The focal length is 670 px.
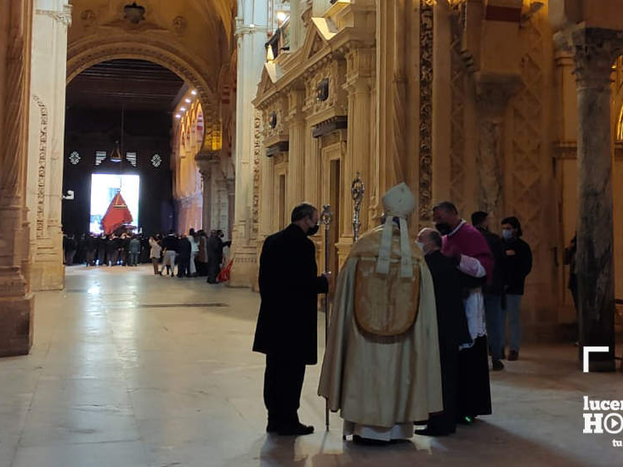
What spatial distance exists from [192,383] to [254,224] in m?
12.7

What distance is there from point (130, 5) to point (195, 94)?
8879 mm

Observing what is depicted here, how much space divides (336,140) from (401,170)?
378 cm

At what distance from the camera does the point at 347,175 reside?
12280 mm

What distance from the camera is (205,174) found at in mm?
27335

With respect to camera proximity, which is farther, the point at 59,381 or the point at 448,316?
the point at 59,381

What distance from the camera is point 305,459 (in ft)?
13.3

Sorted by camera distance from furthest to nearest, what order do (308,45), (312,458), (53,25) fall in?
(53,25) → (308,45) → (312,458)

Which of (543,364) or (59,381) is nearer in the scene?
(59,381)

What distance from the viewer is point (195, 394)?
18.6 feet

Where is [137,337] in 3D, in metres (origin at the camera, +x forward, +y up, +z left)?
(8.78, -1.38, 2.30)

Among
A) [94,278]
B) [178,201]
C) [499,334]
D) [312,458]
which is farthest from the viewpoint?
[178,201]

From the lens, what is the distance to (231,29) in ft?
77.9

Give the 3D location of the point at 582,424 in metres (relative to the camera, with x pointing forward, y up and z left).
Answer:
(5.03, -1.40, -1.97)

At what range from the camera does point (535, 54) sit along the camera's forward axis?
9.70 m

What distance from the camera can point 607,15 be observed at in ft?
25.4

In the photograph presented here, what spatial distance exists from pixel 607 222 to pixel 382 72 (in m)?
4.05

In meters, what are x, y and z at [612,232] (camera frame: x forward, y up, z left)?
(7.68, 0.01, -3.32)

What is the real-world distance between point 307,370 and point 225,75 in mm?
20368

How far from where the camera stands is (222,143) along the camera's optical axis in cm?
2579

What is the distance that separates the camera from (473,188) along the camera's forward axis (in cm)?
947

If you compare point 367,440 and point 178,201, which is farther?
point 178,201

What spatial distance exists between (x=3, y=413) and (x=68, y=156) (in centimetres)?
3668
